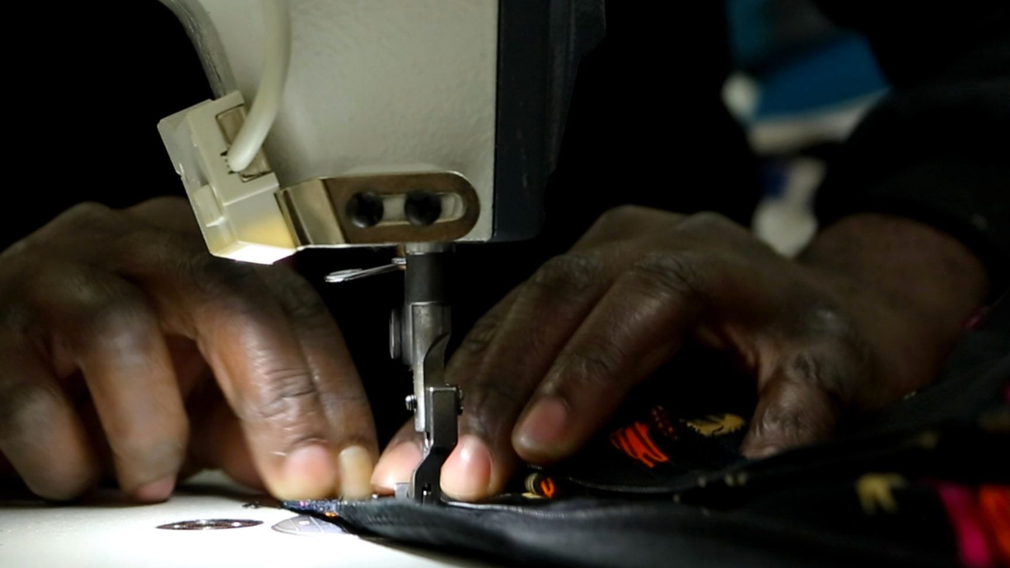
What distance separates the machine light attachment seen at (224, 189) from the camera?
~388 millimeters
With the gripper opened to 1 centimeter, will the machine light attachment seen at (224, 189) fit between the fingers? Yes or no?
no
